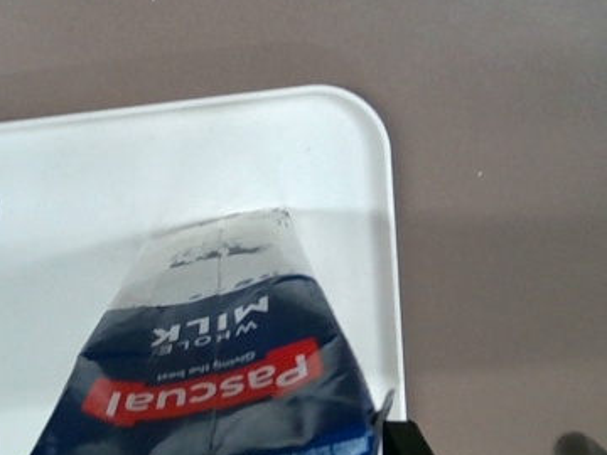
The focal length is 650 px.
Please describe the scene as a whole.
A white tray with a rounded corner rests on a plain brownish-grey surface. On it is a dark blue and white package bearing a red Pascual label and the words "Whole Milk". Dark objects are partly visible along the bottom edge towards the right.
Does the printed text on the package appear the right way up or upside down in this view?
The printed text appears upside down.
Along the viewing direction, how far away is the point at (x=422, y=347)?
The point at (x=422, y=347) is at a depth of 0.346 m.
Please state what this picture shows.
The picture shows a blue and white Pascual whole milk package on a white tray, which rests on a brownish-grey surface.
Is it more than 0.6 m from the camera to the point at (x=462, y=415)?
No
Looking at this photo, would you say the point at (x=34, y=69) is nearer to the camera than the milk carton at (x=214, y=437)?
No
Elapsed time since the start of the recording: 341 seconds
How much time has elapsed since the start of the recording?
341 seconds
how far is it the point at (x=557, y=388) to the point at (x=34, y=69)
Going straight from the point at (x=557, y=388) to the point at (x=34, y=69) covers 0.309 m.
